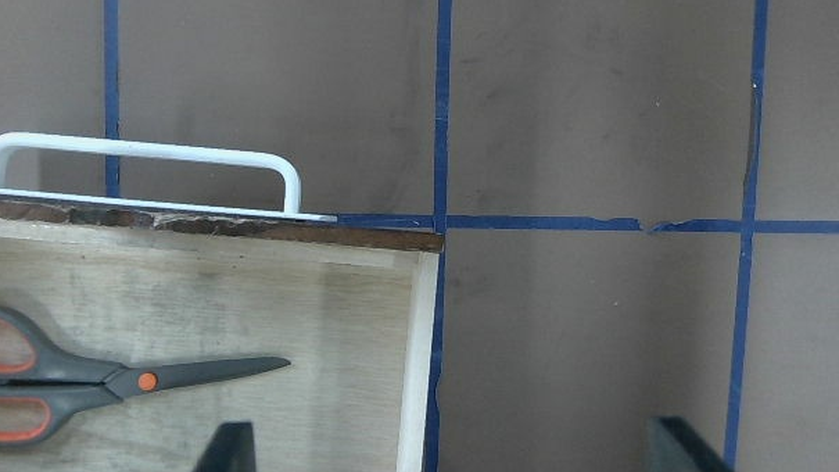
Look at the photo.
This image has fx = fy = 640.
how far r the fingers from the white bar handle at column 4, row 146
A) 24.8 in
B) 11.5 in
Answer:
B)
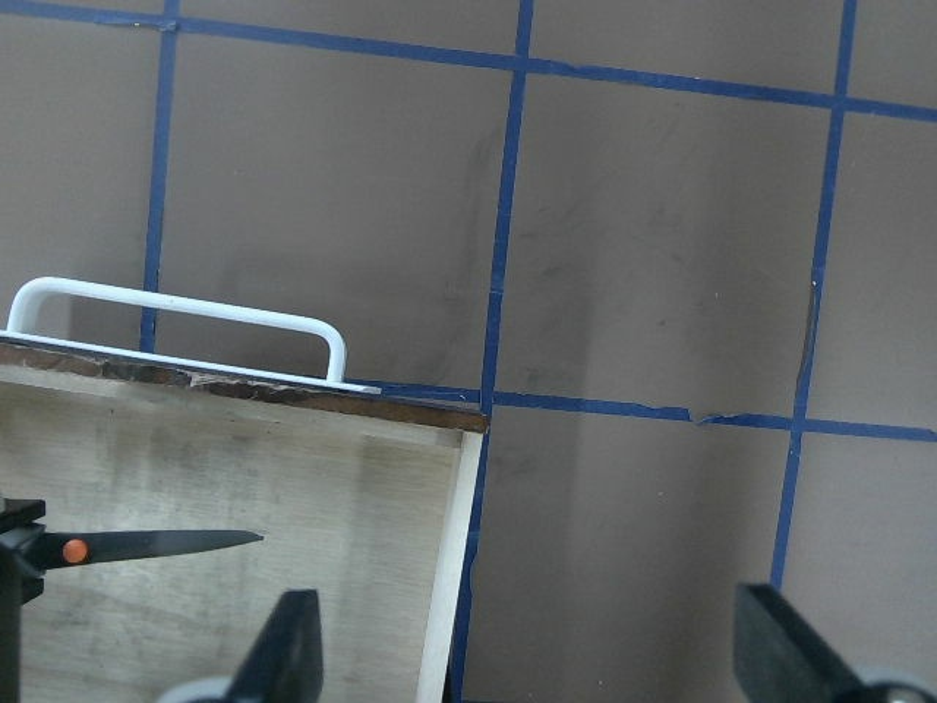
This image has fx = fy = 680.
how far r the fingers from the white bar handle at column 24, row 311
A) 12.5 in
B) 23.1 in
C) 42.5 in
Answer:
A)
